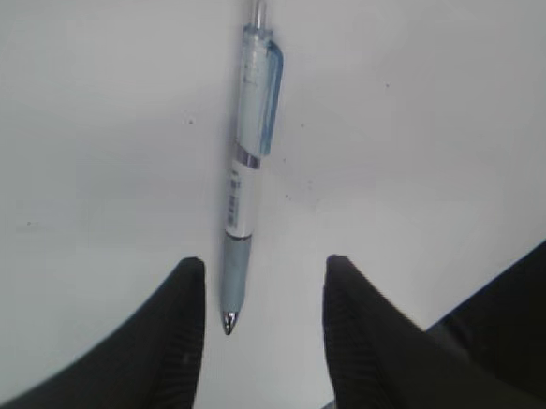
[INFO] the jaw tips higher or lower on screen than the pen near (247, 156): lower
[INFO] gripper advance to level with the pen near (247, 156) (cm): 6.9
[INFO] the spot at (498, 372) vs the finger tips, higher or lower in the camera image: lower
